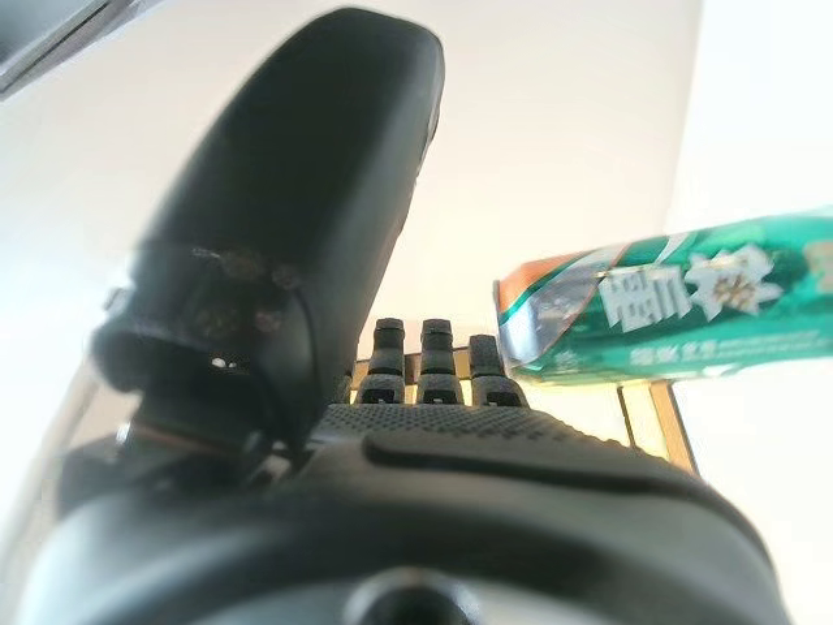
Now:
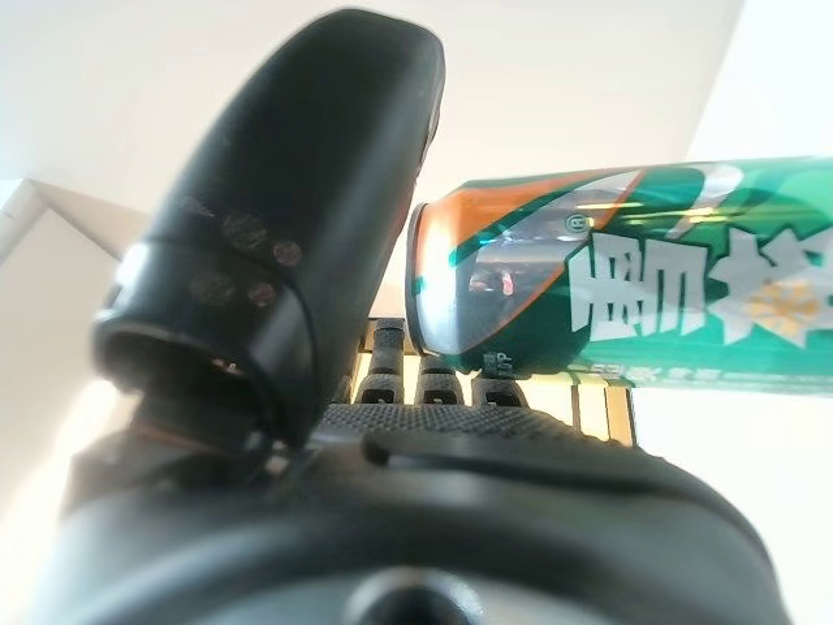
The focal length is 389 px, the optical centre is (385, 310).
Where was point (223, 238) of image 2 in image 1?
on the gripper
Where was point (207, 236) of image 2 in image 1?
on the gripper
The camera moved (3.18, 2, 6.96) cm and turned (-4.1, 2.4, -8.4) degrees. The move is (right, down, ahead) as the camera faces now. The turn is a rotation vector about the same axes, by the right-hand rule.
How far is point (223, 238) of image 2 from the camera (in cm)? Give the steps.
Same point in image 1: it moves with the camera, so can't triangulate
Estimated depth ~ 5.6 cm
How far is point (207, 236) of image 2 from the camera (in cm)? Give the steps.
Same point in image 1: it moves with the camera, so can't triangulate
Estimated depth ~ 5.6 cm
